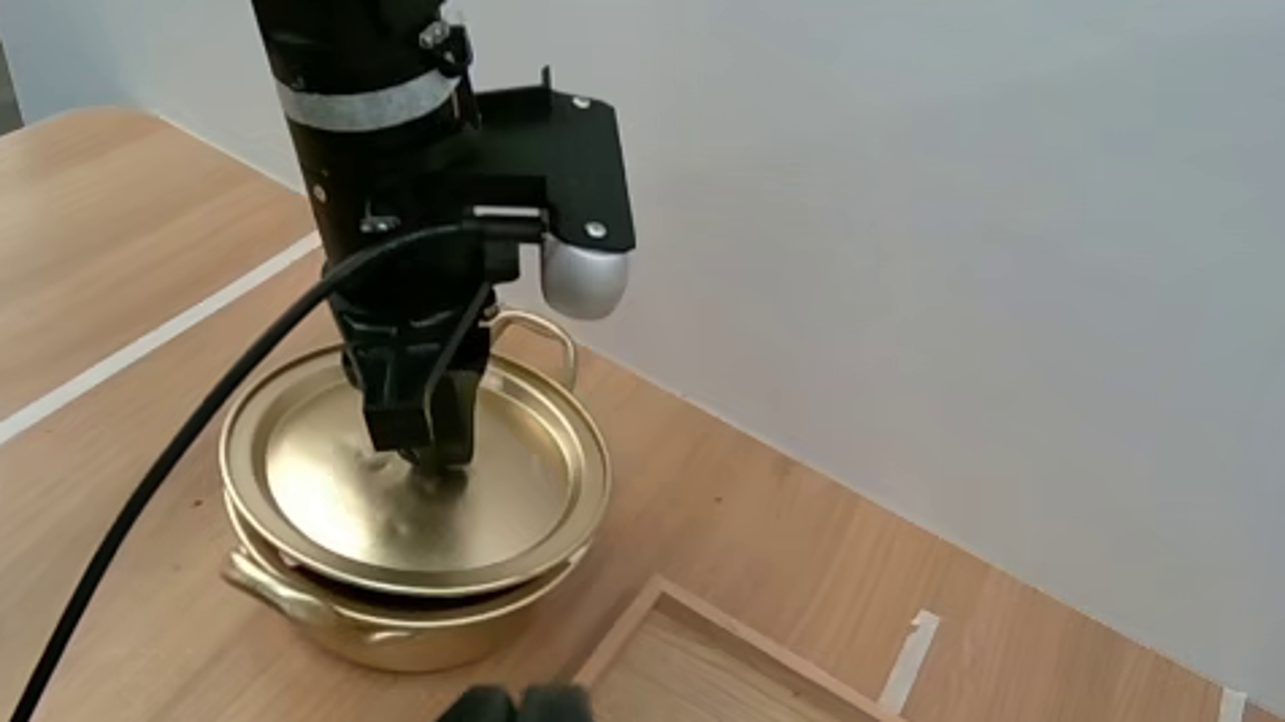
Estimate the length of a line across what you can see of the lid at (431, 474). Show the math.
Real size ≈ 16.8 cm
Opposite edges: (222, 467), (608, 480)
Size in the image = √((608 - 222)² + (480 - 467)²) = 386 px
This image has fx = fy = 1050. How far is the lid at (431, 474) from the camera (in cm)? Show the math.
Depth = focal length × real size / size in the image = 1050 × 16.8 / 386 = 45.7 cm
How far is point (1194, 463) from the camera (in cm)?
50.7
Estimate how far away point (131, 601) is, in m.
0.473
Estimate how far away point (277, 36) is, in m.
0.309
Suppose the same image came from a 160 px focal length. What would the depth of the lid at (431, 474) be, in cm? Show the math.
Depth = focal length × real size / size in the image = 160 × 16.8 / 386 = 7.0 cm
